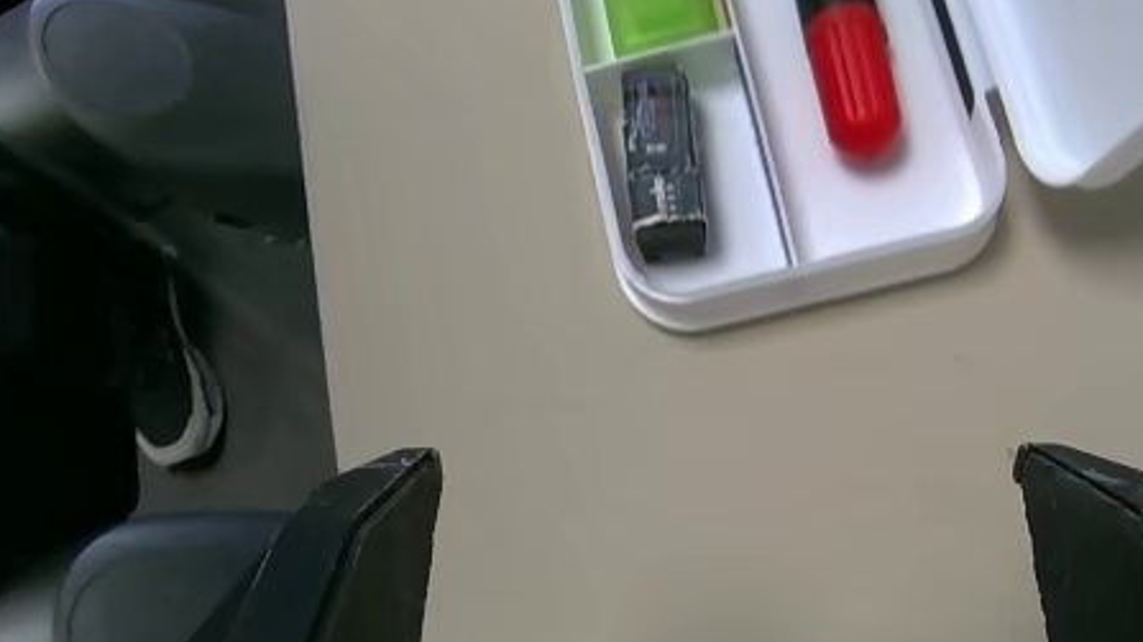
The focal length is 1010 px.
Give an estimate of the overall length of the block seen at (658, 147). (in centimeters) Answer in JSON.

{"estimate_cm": 4.6}

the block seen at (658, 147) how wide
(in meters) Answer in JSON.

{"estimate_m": 0.017}

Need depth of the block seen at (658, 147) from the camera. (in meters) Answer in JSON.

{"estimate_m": 0.227}

